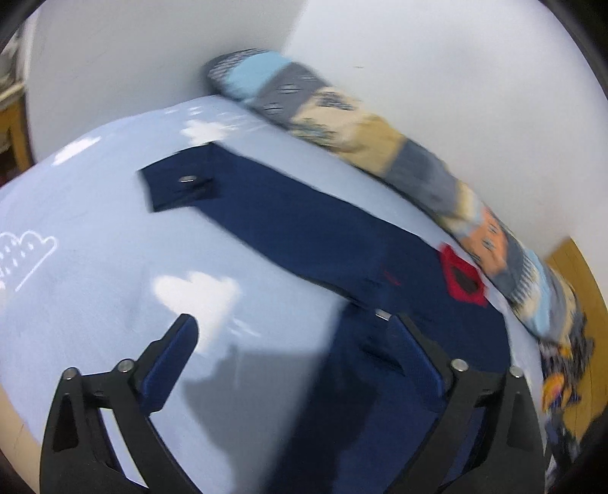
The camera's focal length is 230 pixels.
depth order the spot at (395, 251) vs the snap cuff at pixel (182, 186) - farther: spot at (395, 251)
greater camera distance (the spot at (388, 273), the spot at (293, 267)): spot at (388, 273)
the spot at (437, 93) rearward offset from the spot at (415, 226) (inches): 6.1
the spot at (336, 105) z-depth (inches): 20.1
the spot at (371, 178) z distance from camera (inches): 22.3
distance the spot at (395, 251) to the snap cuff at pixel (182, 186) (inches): 13.8
